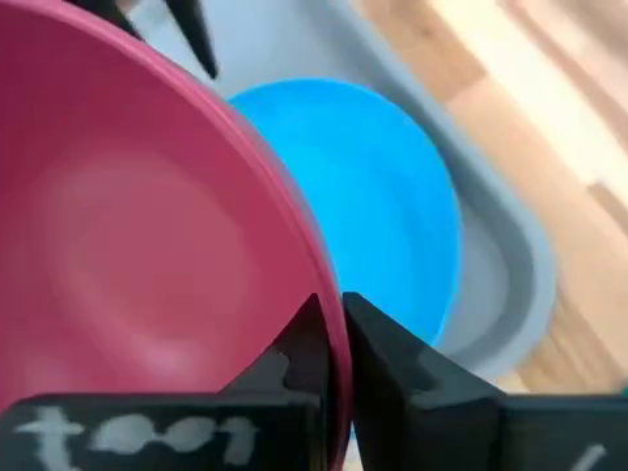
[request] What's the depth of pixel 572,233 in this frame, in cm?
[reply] 24.9 centimeters
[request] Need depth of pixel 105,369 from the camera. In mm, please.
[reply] 148 millimeters
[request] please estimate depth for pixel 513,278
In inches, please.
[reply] 9.7 inches
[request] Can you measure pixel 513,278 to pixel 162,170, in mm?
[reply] 205 millimeters
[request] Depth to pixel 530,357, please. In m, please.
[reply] 0.240 meters
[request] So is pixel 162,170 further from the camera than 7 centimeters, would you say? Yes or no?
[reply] yes
